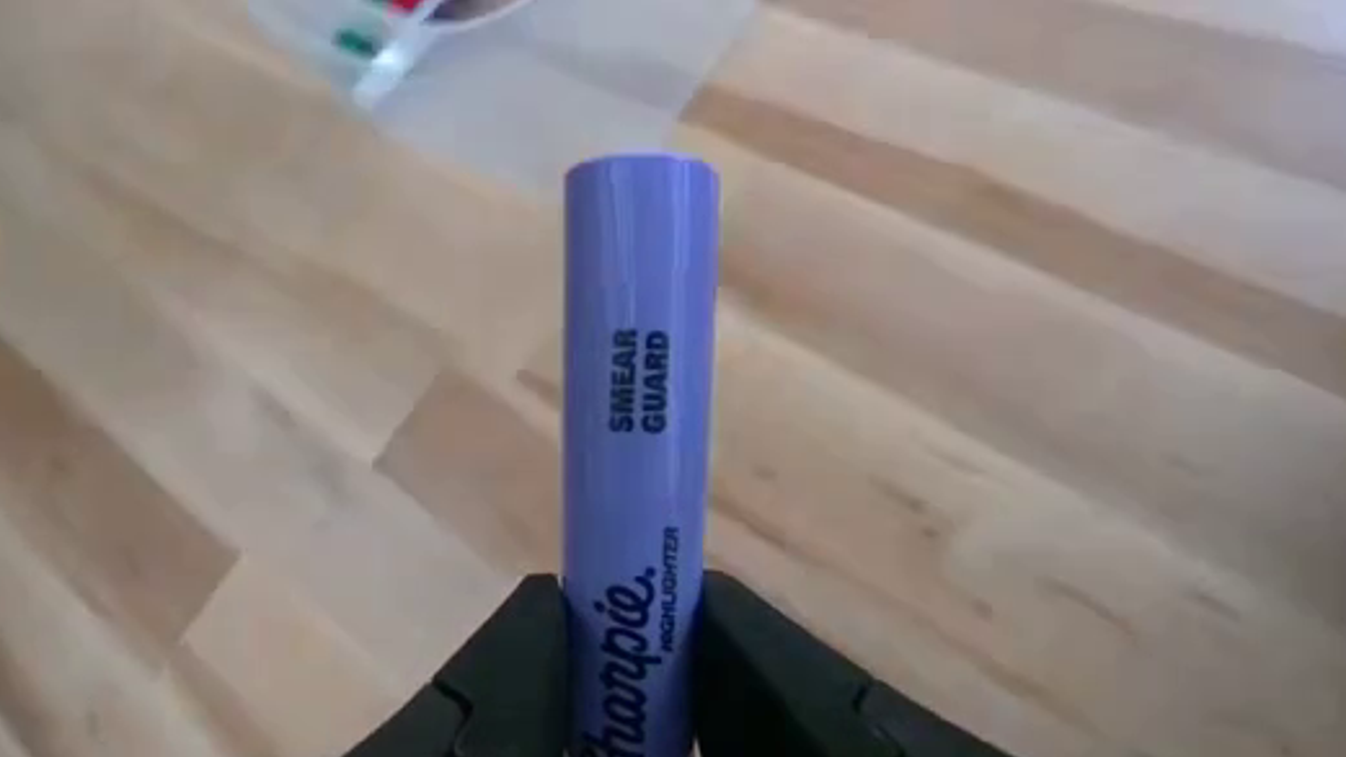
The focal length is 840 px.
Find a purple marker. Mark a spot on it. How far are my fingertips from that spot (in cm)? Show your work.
Where the fingertips would meet: at (634, 605), depth ≈ 10.9 cm
Purple marker: at (644, 200), depth ≈ 8.9 cm
Ahead = object depth - fingertip depth = 8.9 - 10.9 = -2.0 cm
Right of the fingertips ≈ -0.1 cm
Down from the fingertips ≈ -4.6 cm
Straight-line distance = √(ahead² + right² + down²) = √((-2.0)² + (-0.1)² + (-4.6)²) = 5.0 cm
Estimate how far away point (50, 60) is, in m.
0.349
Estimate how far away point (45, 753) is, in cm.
24.8
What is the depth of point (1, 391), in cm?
30.0
